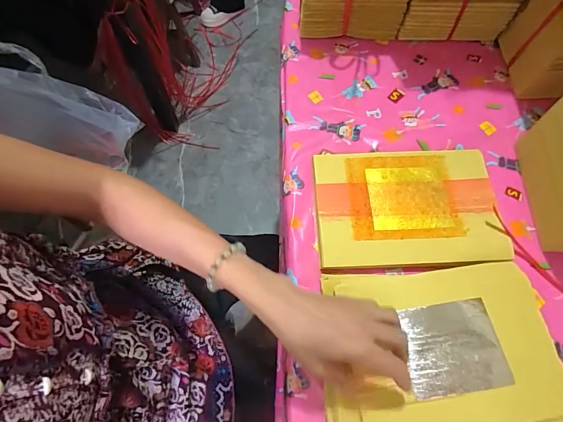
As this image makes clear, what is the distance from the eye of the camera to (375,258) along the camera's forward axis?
43.2 cm

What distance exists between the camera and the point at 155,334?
1.602ft

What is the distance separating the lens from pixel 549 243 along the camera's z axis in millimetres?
454

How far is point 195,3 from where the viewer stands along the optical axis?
1.709 m

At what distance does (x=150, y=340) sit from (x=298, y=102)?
0.420m

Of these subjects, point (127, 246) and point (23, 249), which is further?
point (127, 246)

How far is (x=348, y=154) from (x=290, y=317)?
264mm

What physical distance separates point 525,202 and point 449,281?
0.179 m

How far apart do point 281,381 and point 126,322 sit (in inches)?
8.67

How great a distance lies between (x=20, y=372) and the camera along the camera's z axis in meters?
0.233

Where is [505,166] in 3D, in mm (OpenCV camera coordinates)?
(313, -63, 500)

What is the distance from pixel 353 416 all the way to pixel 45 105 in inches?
32.01

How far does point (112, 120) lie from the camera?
84.1 cm

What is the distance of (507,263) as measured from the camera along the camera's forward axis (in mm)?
432

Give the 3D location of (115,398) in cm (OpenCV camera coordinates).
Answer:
(-19.5, 21.9, 39.7)

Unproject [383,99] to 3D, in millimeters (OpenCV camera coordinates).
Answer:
(159, -174, 545)

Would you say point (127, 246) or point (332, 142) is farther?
point (127, 246)

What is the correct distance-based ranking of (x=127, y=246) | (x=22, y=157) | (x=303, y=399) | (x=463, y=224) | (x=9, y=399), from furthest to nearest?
1. (x=127, y=246)
2. (x=463, y=224)
3. (x=303, y=399)
4. (x=22, y=157)
5. (x=9, y=399)

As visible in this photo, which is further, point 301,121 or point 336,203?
point 301,121

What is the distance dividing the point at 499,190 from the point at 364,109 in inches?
8.69

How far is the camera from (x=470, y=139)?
1.709 feet

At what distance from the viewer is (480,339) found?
383mm

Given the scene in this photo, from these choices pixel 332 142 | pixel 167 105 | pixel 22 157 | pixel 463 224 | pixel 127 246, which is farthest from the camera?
pixel 167 105
